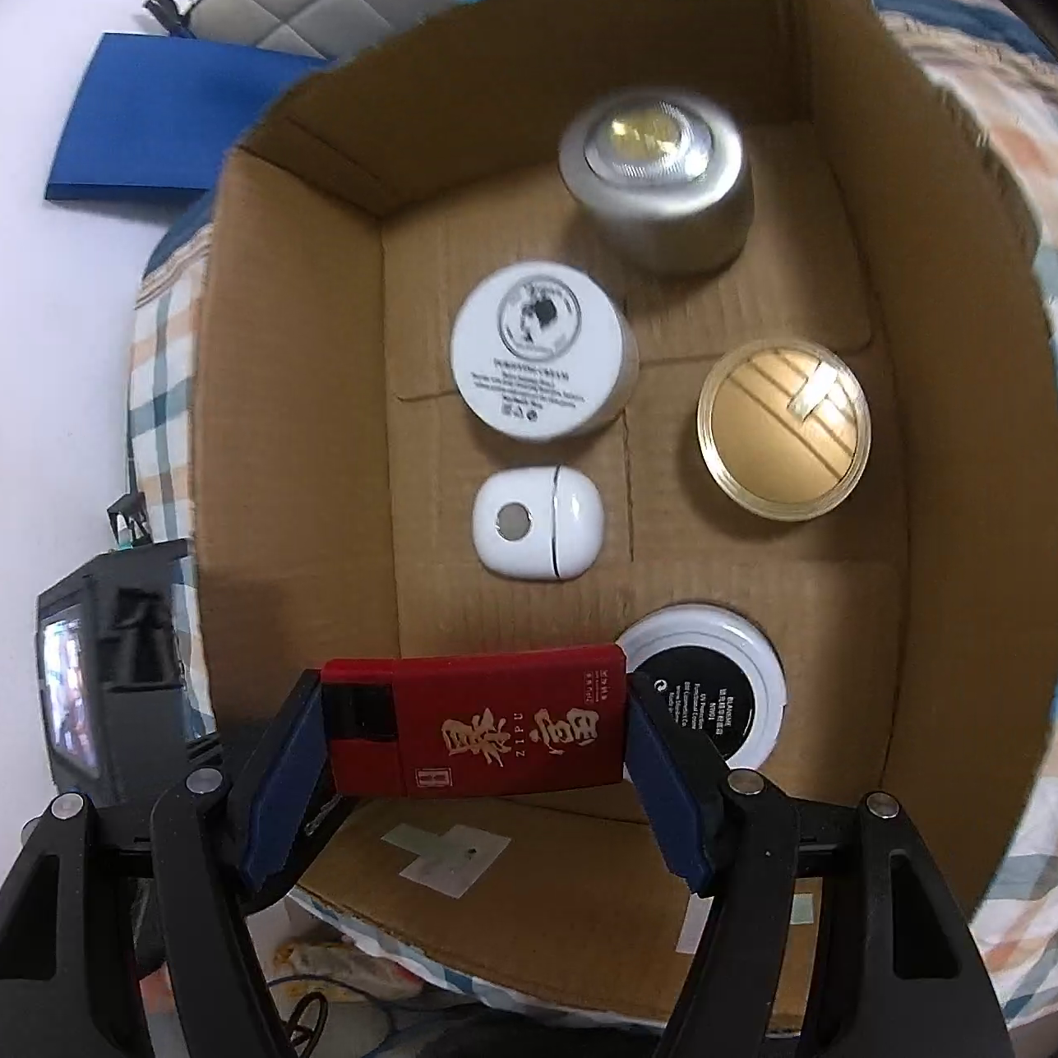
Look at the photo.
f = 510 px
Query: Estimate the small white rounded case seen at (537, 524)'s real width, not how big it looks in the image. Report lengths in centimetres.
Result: About 5.5 centimetres.
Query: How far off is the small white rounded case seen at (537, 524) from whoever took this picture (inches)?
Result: It's 7.8 inches away.
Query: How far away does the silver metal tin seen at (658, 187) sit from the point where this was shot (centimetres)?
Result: Approximately 12.6 centimetres.
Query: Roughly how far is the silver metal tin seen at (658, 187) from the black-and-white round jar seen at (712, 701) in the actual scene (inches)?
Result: It's about 6.9 inches.
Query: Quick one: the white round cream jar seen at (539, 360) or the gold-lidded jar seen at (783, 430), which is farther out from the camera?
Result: The white round cream jar is more distant.
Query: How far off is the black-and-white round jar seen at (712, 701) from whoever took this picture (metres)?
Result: Somewhere near 0.159 metres.
